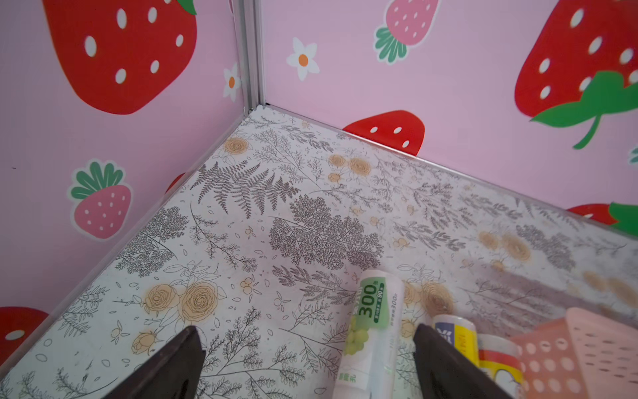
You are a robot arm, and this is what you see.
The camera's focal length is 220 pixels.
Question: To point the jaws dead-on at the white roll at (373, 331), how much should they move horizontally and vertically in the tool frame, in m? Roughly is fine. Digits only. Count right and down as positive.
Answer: [0.06, 0.10]

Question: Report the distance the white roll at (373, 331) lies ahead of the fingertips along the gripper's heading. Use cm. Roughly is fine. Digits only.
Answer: 7

